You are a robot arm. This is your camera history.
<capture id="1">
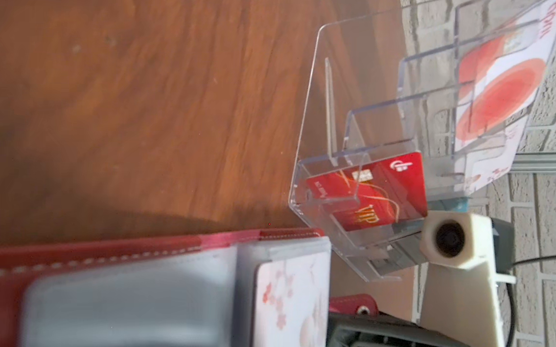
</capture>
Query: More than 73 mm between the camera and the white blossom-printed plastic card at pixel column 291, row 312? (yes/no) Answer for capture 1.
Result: yes
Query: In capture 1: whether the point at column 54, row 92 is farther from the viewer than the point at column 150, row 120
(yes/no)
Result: no
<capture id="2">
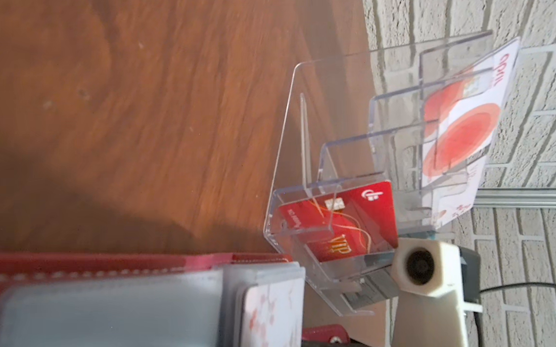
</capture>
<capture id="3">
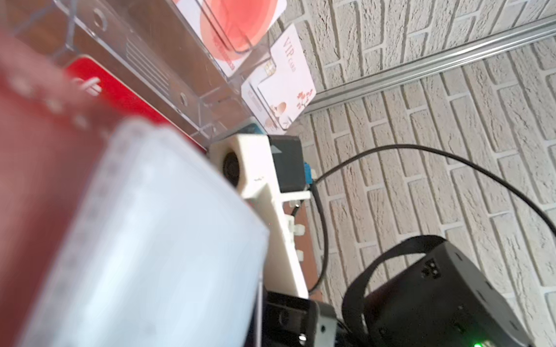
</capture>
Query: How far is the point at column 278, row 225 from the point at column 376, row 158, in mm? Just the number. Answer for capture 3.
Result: 714
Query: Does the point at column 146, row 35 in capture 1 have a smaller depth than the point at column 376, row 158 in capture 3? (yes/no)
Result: yes
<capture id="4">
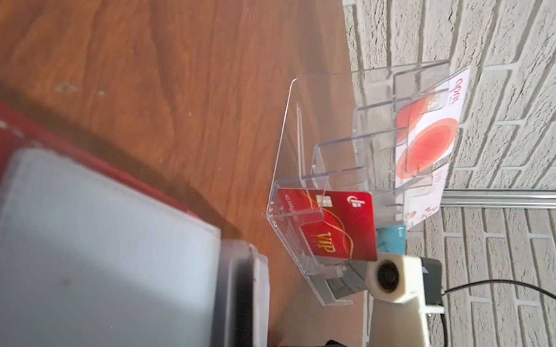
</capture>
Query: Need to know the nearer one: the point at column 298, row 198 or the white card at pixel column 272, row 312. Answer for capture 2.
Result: white card at pixel column 272, row 312
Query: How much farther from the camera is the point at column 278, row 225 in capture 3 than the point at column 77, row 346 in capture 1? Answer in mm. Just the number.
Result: 108
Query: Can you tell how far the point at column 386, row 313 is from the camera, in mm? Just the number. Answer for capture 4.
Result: 243
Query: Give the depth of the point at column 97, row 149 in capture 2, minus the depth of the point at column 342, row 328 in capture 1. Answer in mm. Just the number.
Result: -79
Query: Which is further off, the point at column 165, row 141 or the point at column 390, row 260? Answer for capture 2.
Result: point at column 390, row 260
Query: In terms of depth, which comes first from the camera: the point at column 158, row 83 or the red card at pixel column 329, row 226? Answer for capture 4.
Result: point at column 158, row 83
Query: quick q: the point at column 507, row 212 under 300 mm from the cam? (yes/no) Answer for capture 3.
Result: no
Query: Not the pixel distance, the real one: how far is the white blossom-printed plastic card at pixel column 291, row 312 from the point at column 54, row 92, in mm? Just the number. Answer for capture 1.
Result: 94
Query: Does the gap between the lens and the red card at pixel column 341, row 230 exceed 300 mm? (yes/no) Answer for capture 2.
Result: no
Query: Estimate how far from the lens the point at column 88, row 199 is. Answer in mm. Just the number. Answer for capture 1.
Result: 67
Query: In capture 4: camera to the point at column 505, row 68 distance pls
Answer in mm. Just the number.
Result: 569
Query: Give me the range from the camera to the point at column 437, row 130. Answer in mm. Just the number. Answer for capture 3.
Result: 815
